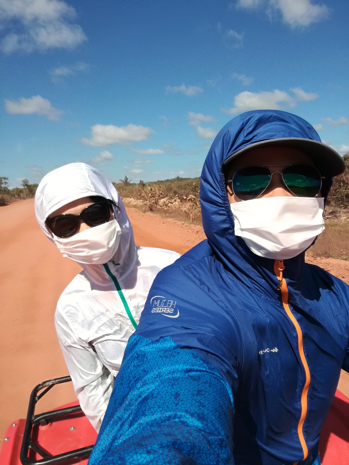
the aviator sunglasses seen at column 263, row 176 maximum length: 0.146 meters
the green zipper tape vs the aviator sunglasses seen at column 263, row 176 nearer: the aviator sunglasses
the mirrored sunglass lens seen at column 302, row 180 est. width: 0.051 meters
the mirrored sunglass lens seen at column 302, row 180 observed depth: 0.494 meters
